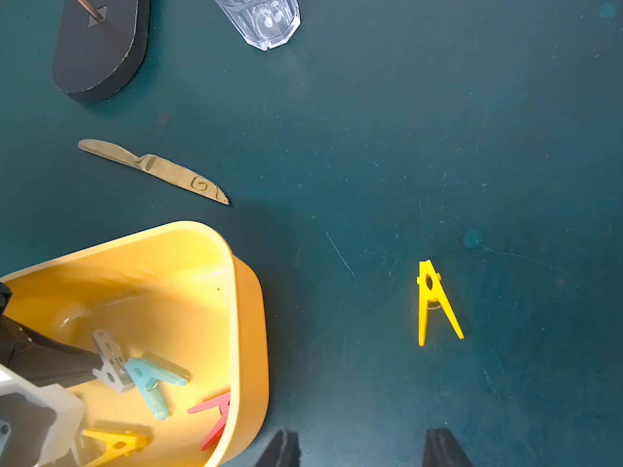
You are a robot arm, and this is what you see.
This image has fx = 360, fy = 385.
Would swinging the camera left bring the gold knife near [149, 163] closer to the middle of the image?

yes

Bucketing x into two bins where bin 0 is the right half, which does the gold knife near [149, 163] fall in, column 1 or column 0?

column 1

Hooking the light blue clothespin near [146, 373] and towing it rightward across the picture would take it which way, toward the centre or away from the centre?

toward the centre

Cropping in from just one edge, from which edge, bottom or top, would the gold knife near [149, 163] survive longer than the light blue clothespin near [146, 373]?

bottom

